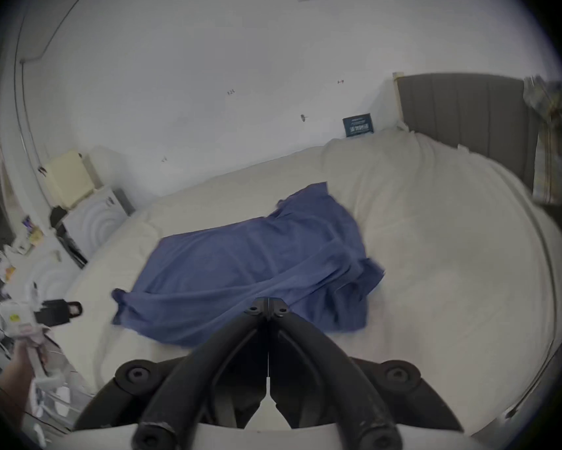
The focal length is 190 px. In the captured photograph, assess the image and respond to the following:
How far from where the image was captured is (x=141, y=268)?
0.498 metres

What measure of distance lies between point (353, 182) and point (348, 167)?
11.8 centimetres

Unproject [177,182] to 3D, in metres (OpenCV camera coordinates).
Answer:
(-0.761, -0.313, 1.215)

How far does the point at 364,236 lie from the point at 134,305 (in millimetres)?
554

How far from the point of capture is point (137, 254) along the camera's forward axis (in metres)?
0.586

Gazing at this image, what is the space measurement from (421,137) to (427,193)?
1.627 ft

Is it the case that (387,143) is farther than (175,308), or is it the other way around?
(387,143)

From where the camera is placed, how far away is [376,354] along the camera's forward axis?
0.605ft

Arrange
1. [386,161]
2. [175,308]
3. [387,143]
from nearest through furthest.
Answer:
[175,308], [386,161], [387,143]

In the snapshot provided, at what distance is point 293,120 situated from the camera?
0.954 metres

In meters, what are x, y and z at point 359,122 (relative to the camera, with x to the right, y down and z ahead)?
(0.470, -0.589, 0.930)

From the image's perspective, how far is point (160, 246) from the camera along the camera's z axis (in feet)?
1.843

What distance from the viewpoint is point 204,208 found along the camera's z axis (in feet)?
2.345

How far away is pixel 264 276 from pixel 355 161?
52.7 centimetres

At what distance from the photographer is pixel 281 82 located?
0.825m

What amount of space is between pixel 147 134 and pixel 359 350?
1537 mm

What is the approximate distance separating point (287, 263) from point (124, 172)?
164.7 cm

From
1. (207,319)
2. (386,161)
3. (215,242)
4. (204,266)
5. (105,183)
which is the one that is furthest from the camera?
(105,183)

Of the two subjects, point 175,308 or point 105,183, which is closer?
point 175,308

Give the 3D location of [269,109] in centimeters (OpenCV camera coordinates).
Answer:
(-5.7, -65.0, 92.2)

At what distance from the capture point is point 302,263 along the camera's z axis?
30.8cm

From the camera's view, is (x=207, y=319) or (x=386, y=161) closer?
(x=207, y=319)

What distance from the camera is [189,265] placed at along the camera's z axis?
441mm
